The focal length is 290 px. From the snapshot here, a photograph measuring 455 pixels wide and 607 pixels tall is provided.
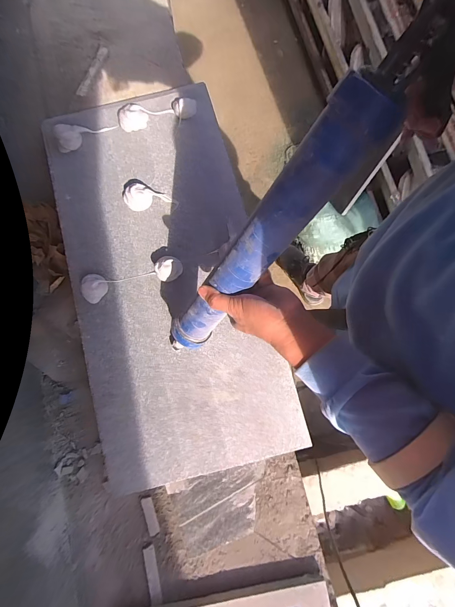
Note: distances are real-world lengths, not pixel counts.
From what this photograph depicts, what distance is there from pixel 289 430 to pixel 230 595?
287mm

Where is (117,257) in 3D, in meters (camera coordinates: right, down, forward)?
(-0.212, -0.088, 0.555)

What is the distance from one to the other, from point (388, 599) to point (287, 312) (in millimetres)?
1313

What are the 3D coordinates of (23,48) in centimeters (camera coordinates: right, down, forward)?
(-50.4, -63.0, 71.0)

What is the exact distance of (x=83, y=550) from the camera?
51.3 centimetres

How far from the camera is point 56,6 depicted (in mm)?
731

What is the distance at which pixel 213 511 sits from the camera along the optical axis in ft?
1.62

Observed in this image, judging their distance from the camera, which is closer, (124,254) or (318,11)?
(124,254)

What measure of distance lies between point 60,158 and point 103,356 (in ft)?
1.38

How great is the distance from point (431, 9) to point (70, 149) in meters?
0.62

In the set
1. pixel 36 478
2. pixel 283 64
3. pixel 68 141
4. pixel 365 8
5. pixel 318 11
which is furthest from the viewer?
pixel 283 64

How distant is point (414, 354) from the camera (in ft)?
0.92

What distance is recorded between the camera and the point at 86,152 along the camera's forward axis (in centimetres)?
59.7

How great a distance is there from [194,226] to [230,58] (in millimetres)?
1575

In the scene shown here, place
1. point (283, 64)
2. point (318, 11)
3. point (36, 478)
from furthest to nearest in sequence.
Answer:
point (283, 64)
point (318, 11)
point (36, 478)

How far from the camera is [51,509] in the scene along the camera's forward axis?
492 mm

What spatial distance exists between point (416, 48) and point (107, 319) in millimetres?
529

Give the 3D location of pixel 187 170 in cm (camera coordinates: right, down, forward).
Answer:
(-8.1, -27.2, 58.9)

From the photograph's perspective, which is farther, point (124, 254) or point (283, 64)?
point (283, 64)

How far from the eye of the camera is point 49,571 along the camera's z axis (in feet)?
1.51

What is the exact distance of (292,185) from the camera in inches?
10.05

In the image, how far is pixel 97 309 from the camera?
0.54 m

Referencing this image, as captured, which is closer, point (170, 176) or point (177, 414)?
point (177, 414)
